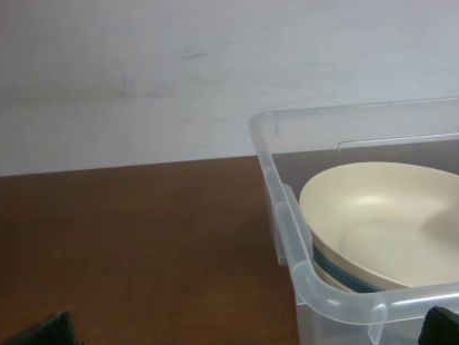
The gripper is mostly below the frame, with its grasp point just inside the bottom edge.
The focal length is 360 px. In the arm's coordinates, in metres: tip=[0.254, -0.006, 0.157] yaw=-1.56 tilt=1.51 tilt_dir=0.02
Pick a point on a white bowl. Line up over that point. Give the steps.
White bowl: at (413, 227)
Going straight down, the gripper lands: below the picture
Offset right in the picture ~ 0.159 m
Offset up in the picture ~ 0.242 m
Picture right, in the arm's axes = (cos(yaw), sin(yaw)) = (cos(-1.56), sin(-1.56)) = (0.011, -1.000)
Picture up, in the arm's axes = (-sin(yaw), cos(yaw)) = (1.000, 0.011)
Move = offset right * picture right + offset up * picture up = 0.159 * (0.011, -1.000) + 0.242 * (1.000, 0.011) = (0.244, -0.156) m
New position = tip + move = (0.254, -0.006) + (0.244, -0.156) = (0.498, -0.162) m
Length of the move = sqrt(0.244**2 + (-0.156)**2) = 0.290 m
Lined up already (within 0.02 m)? 0.290 >= 0.02, so no
